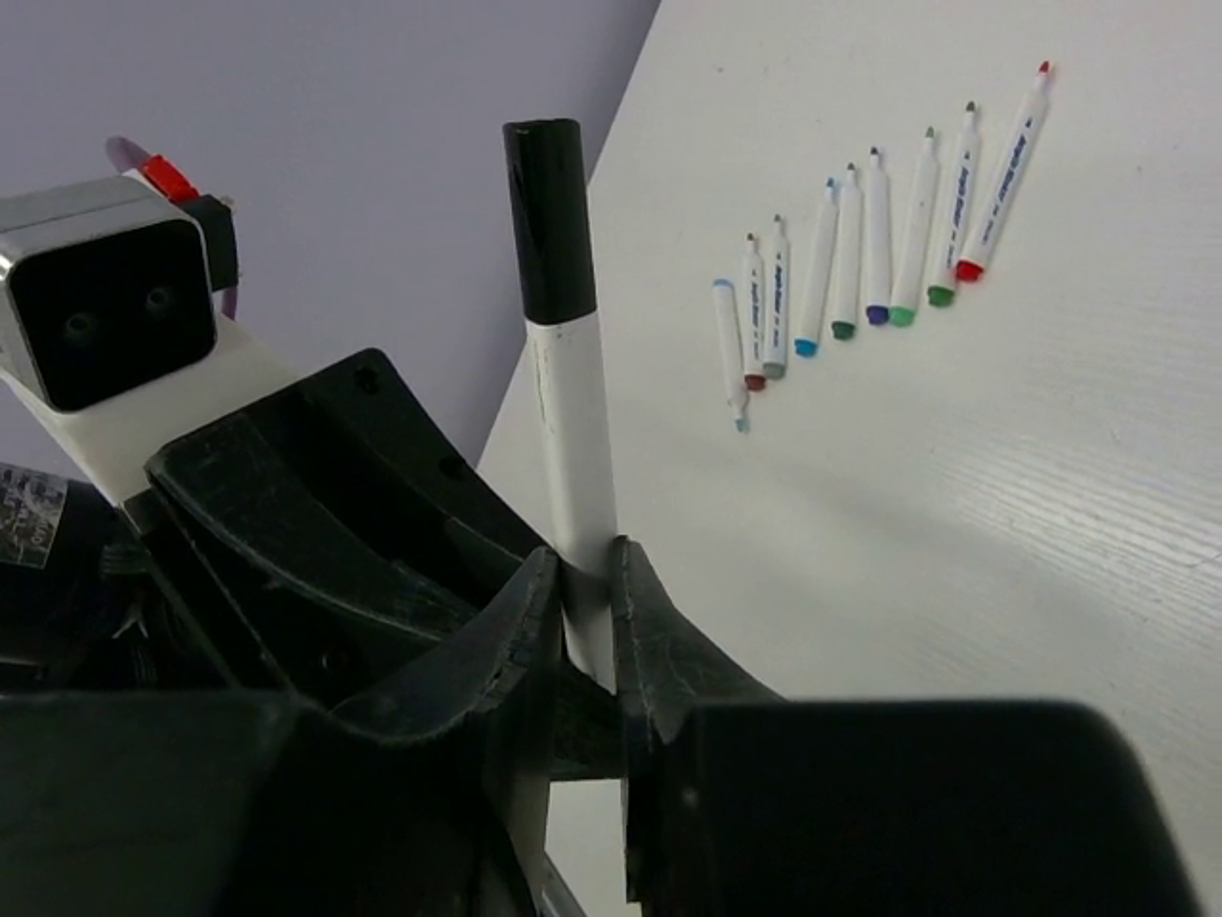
The span of the long black cap seen at 547,220 along its longest direction is 3.0 cm.
Measured across, the long black cap seen at 547,220 comes to 1.2 cm.
The distance from the camera to the long black cap seen at 547,220 is 11.8 cm.
